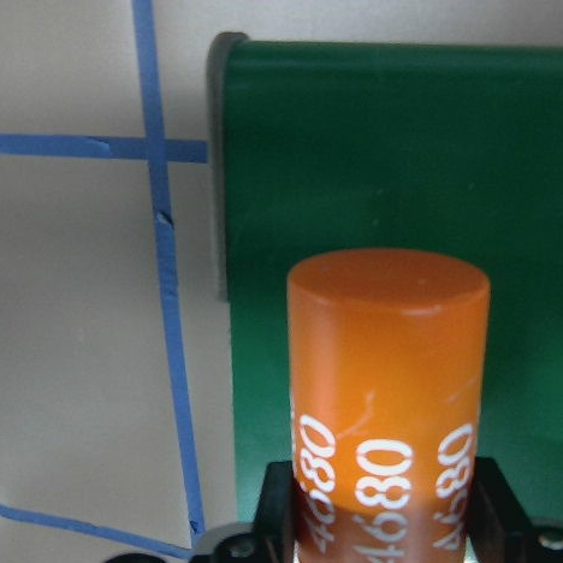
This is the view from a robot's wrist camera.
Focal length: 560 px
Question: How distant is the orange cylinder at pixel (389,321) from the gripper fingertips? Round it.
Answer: Approximately 7 centimeters.

